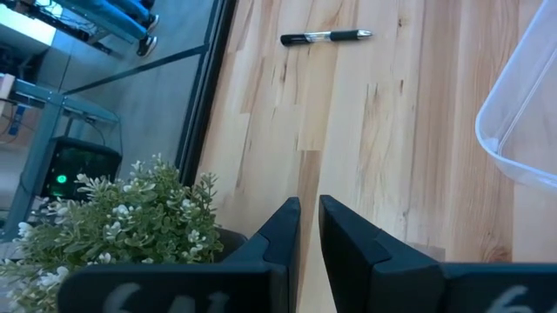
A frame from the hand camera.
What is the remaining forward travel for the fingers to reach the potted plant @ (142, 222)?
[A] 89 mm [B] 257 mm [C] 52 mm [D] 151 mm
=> A
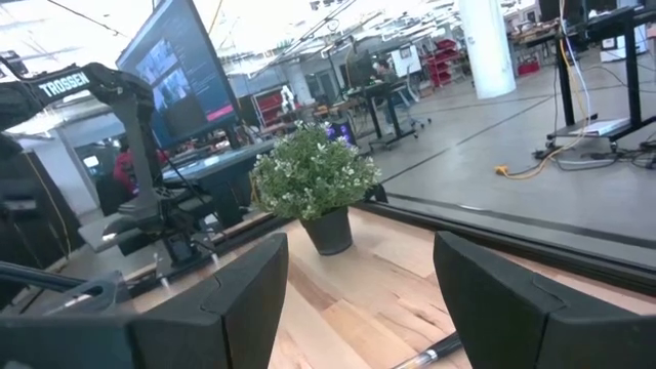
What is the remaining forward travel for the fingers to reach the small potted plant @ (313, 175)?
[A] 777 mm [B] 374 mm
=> B
